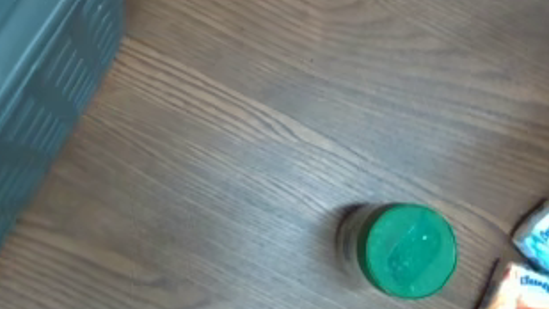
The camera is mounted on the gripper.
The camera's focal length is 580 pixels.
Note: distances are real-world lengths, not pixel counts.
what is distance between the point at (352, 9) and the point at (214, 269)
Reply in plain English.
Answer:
That's roughly 249 mm.
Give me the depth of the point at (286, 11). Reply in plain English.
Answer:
I'd say 495 mm.
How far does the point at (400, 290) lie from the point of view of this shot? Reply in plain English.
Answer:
The point at (400, 290) sits about 398 mm away.
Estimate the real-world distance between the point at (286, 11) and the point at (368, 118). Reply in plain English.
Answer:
Around 114 mm, point to point.
